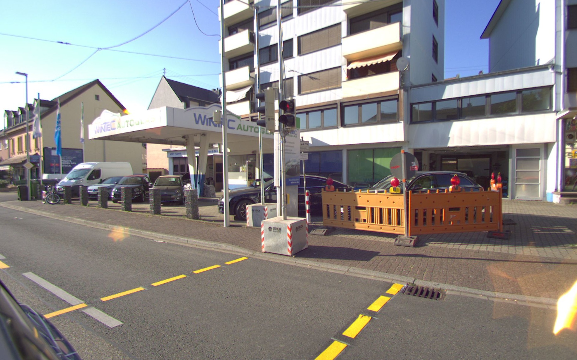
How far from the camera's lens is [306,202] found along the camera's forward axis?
861 centimetres

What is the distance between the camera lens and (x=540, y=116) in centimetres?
1329

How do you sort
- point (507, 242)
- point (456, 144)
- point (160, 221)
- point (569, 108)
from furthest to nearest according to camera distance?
point (456, 144) > point (569, 108) > point (160, 221) > point (507, 242)

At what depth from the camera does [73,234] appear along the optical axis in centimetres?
852

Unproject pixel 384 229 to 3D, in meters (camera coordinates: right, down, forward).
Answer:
(2.34, 1.15, 6.97)

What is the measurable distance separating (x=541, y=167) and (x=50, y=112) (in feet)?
141

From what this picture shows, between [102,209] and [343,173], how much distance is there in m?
13.2

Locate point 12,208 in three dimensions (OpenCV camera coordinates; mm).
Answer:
(-15128, 1620, 16704)

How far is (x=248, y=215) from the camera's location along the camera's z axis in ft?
31.8

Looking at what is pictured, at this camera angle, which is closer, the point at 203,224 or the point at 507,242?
the point at 507,242

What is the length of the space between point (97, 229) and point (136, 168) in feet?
116

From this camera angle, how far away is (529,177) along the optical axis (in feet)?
46.4

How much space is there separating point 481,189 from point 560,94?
33.8 ft

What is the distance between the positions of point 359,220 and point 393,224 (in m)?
0.81

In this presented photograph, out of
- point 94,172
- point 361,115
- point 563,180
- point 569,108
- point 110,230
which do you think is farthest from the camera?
point 94,172

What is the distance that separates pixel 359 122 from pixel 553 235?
38.6ft

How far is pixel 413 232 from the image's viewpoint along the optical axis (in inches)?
260

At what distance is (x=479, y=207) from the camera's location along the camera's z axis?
6782mm

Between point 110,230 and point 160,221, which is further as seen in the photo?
point 160,221

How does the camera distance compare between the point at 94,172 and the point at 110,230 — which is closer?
the point at 110,230

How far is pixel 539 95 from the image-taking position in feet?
48.0

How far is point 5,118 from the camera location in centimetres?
4303

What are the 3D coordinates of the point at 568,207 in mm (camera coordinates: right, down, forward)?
(11302, 1088, 11910)
